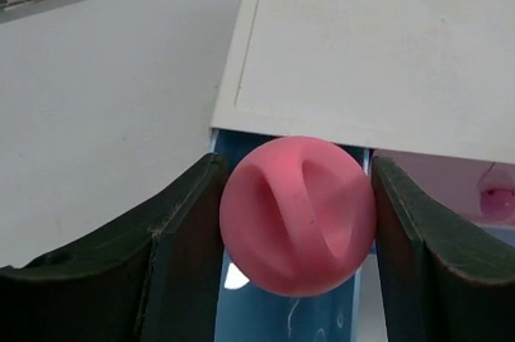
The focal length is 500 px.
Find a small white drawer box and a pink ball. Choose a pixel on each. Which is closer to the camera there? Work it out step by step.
Small white drawer box: pixel (478, 60), depth ≈ 26.7 cm
Pink ball: pixel (298, 203), depth ≈ 11.9 cm
Comparison: 11.9 < 26.7
Answer: pink ball
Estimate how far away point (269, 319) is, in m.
0.245
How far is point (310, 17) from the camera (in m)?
0.270
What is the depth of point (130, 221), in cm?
9.4
